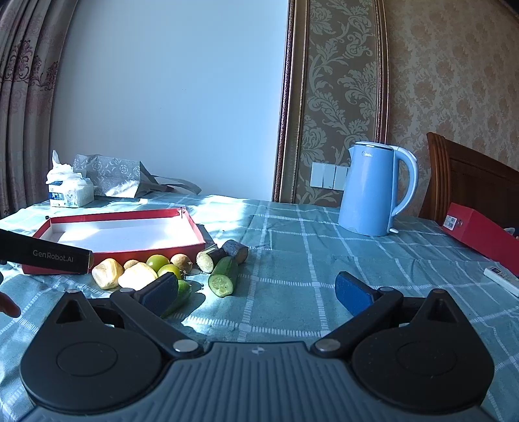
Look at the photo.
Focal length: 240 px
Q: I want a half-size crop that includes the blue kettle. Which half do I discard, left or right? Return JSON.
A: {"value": "left"}
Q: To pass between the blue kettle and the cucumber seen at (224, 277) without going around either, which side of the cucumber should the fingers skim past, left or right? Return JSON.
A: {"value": "right"}
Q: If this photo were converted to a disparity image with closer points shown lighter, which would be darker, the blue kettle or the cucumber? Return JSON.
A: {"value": "the blue kettle"}
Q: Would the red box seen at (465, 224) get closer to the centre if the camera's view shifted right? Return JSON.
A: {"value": "yes"}
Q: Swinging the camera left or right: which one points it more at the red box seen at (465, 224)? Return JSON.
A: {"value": "right"}
